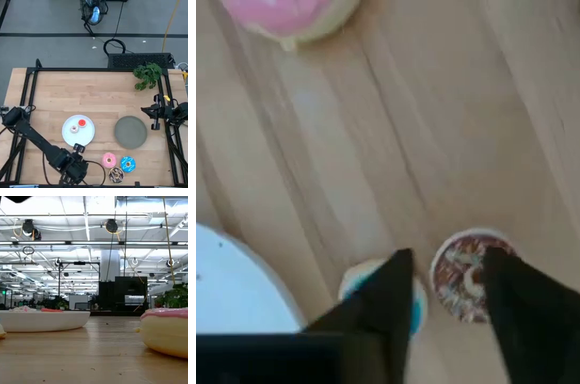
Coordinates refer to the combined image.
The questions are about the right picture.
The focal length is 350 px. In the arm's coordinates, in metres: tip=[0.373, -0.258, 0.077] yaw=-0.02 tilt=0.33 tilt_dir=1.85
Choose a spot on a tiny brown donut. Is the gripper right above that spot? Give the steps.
Tiny brown donut: at (466, 280)
Where the gripper would land: (446, 224)
Offset right in the picture: about 0.010 m
Offset up in the picture: about -0.026 m
Picture right, in the arm's axes = (cos(yaw), sin(yaw)) = (cos(-0.02), sin(-0.02)) = (1.000, -0.020)
Picture up, in the arm's axes = (-sin(yaw), cos(yaw)) = (0.020, 1.000)
Move = offset right * picture right + offset up * picture up = 0.010 * (1.000, -0.020) + (-0.026) * (0.020, 1.000) = (0.009, -0.026) m
Goal = tip + move = (0.373, -0.258) + (0.009, -0.026) = (0.382, -0.284) m
Distance to move = sqrt(0.009^2 + (-0.026)^2) = 0.028 m
Lined up (within 0.02 m)? 0.028 >= 0.02, so no
